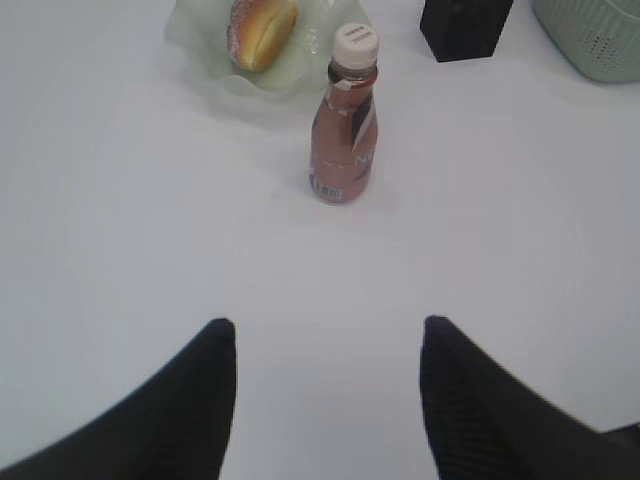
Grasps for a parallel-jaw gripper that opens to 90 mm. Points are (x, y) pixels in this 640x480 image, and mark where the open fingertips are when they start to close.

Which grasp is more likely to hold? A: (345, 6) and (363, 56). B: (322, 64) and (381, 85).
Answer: B

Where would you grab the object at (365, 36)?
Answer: [[311, 75], [392, 85]]

